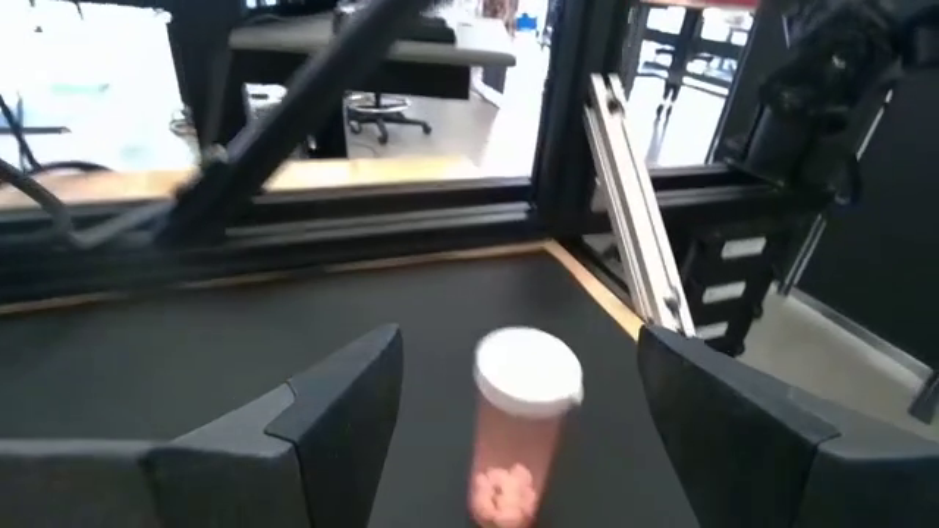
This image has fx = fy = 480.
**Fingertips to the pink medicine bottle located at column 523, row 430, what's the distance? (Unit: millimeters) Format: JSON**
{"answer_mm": 24}

